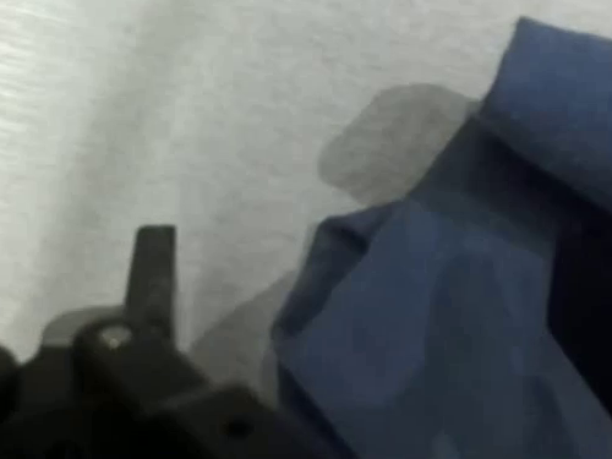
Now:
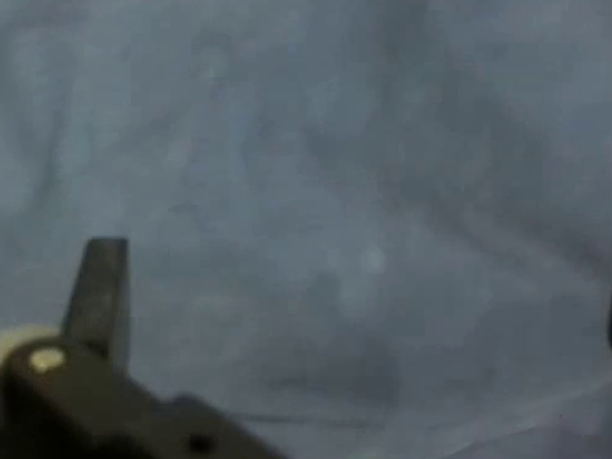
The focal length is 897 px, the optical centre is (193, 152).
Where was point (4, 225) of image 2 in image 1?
out of view
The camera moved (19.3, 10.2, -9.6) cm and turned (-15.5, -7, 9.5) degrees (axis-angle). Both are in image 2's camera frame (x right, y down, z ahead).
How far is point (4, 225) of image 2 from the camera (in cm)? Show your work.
Same point in image 1: out of view, so can't triangulate
Depth by eye ≈ 34.1 cm
